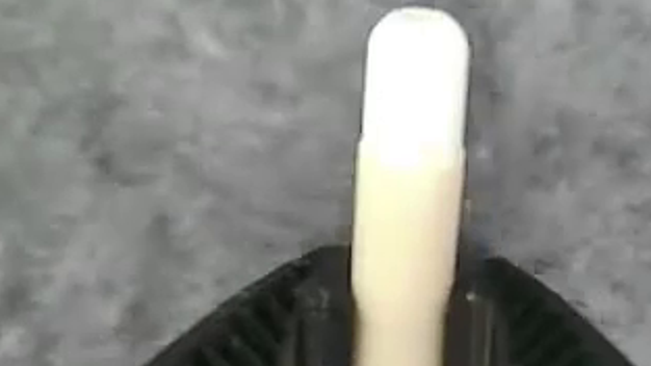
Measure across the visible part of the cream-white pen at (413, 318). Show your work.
Physical span ≈ 1.1 cm
Endpoints: (357, 313), (446, 321)
Span in pixels = √((446 - 357)² + (321 - 313)²) = 89 px
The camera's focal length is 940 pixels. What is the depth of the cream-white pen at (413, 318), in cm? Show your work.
Depth = focal length · physical span / span in pixels = 940 · 1.1 / 89 = 11.6 cm
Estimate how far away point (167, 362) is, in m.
0.103
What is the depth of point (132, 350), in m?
0.126
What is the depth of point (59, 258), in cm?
12.1
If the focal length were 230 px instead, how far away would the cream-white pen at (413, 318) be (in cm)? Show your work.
Depth = focal length · physical span / span in pixels = 230 · 1.1 / 89 = 2.8 cm
